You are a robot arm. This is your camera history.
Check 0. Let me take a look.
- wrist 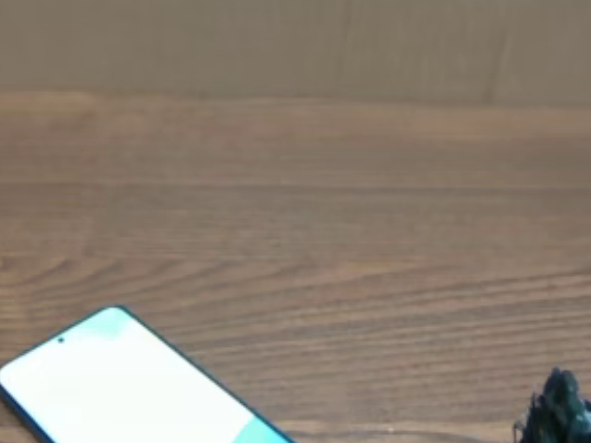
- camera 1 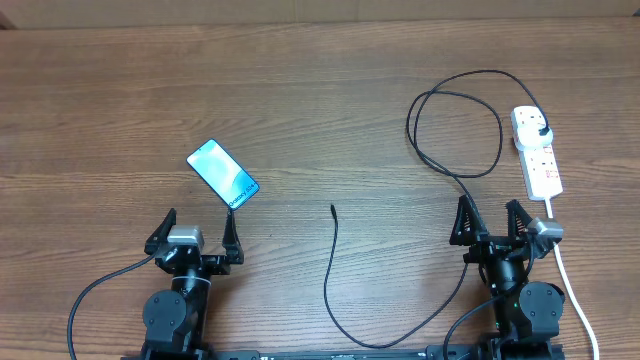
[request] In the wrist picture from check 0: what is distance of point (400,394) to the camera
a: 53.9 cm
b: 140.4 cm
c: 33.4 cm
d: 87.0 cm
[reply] c
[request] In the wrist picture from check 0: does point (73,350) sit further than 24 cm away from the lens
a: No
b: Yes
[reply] b
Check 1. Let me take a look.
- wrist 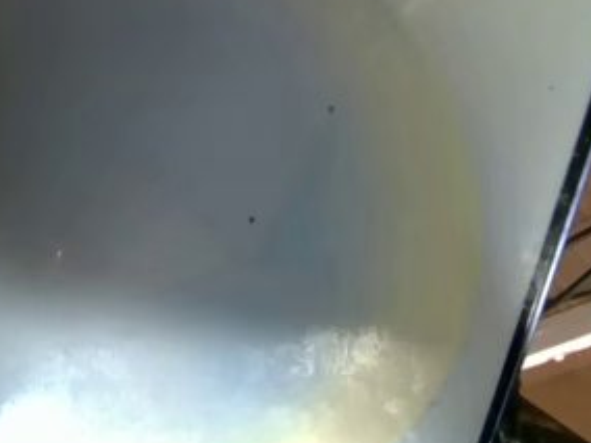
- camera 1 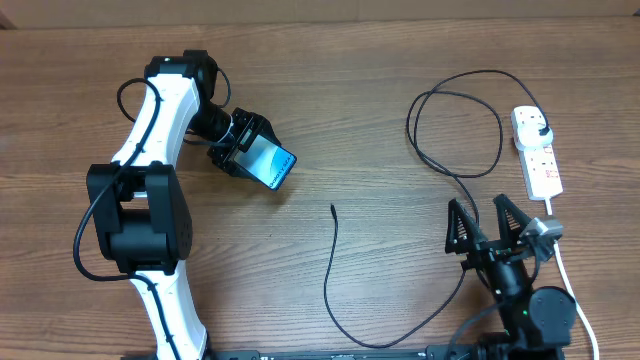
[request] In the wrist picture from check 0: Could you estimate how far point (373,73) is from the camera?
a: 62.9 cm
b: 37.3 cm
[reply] a
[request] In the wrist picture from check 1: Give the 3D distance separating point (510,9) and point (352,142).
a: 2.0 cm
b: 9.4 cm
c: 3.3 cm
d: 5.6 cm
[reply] a
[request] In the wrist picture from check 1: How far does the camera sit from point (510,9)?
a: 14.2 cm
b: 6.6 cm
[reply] b
